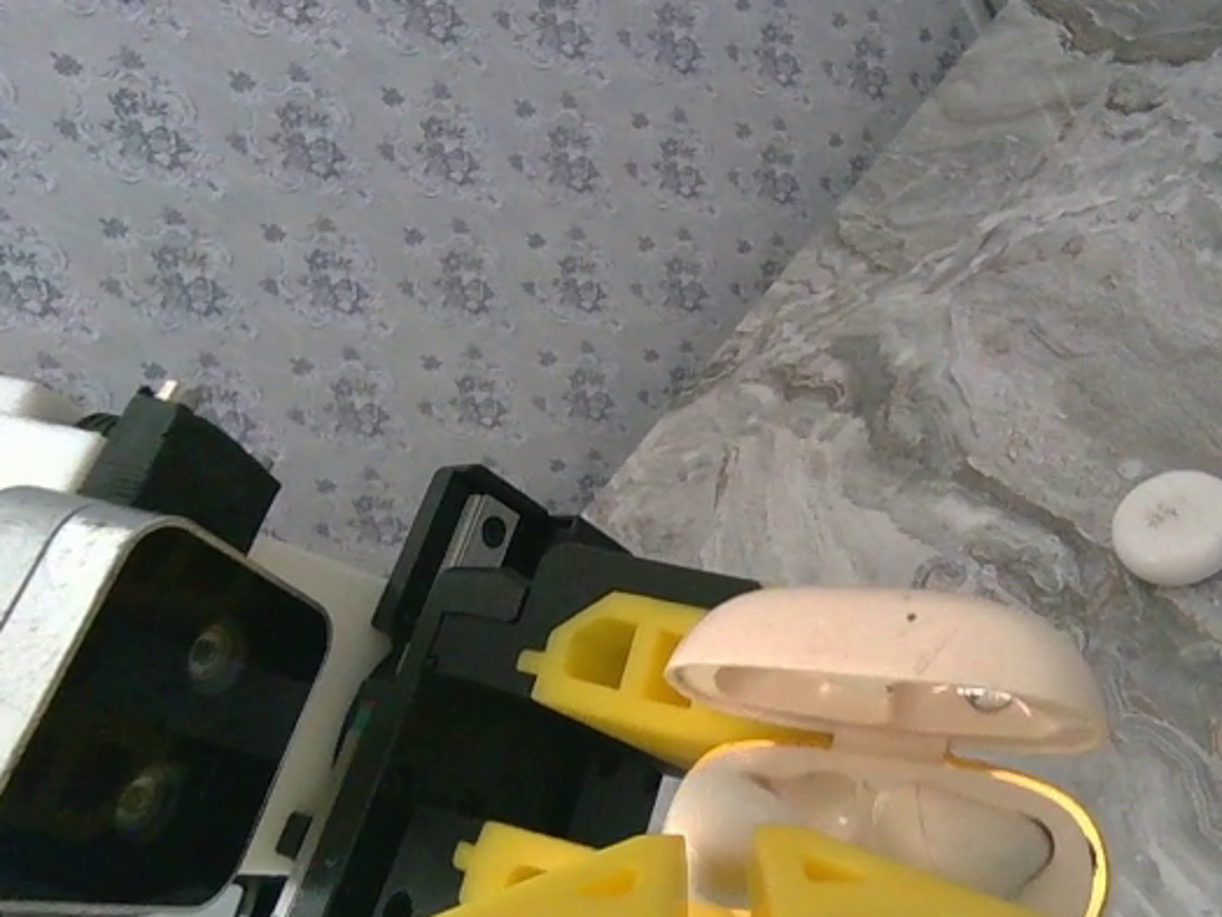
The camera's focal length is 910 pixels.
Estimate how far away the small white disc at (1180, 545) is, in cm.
37.5
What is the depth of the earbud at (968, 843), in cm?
9.7
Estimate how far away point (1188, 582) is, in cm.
35.7
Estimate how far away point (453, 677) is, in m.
0.144
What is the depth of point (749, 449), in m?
0.601
